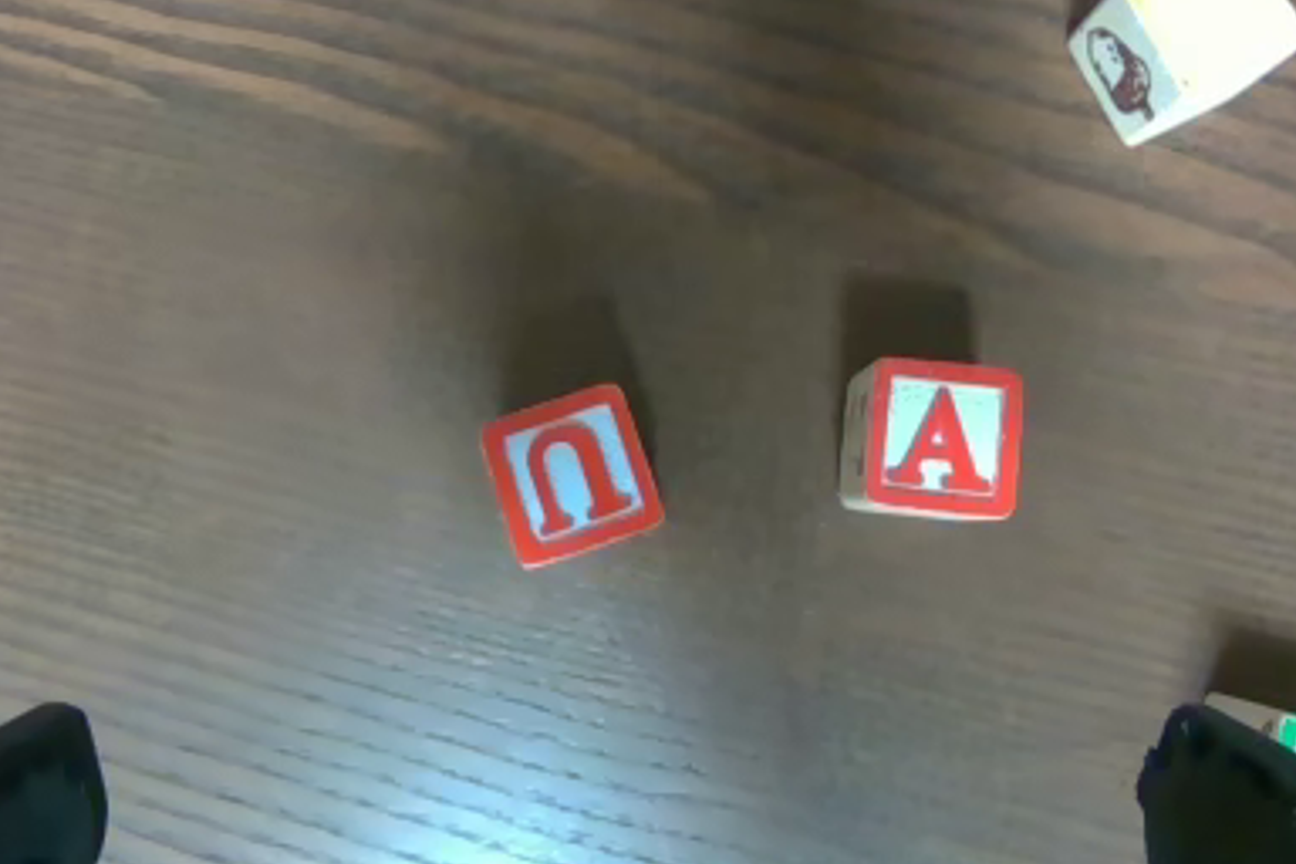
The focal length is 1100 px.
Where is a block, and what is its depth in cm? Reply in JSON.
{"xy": [561, 447], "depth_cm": 21.9}
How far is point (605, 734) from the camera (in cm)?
24.1
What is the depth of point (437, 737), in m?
0.241
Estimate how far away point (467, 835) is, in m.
0.239
